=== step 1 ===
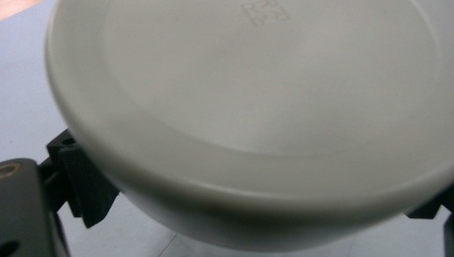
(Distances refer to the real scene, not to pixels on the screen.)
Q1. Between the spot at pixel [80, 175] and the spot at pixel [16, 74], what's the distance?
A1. 218 millimetres

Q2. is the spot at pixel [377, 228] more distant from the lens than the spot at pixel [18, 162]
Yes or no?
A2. Yes

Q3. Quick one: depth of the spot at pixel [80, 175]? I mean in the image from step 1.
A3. 73 millimetres

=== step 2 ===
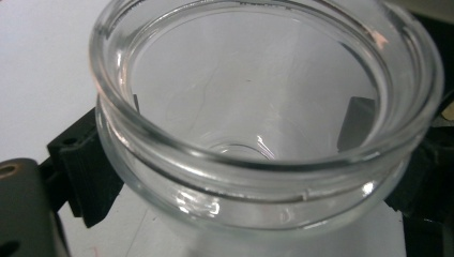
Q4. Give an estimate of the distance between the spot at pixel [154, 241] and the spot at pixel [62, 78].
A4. 199 millimetres

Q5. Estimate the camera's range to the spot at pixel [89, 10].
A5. 308 millimetres

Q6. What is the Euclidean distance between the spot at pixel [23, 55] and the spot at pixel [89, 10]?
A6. 100 millimetres

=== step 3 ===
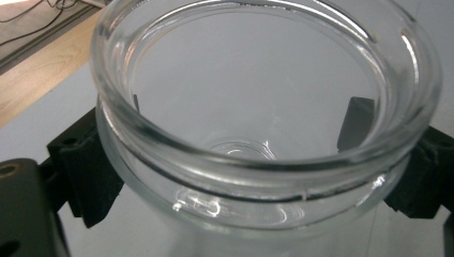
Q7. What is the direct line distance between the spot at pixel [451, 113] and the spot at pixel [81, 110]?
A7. 335 millimetres

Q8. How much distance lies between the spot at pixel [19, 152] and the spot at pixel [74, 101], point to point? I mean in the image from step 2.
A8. 64 millimetres

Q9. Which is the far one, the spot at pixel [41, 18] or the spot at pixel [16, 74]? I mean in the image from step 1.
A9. The spot at pixel [41, 18]

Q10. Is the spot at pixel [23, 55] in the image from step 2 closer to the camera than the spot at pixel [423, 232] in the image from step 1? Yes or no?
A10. No

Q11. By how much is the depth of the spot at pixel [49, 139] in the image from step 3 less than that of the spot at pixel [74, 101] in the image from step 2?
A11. 37 millimetres

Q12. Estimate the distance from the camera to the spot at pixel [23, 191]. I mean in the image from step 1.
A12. 62 millimetres

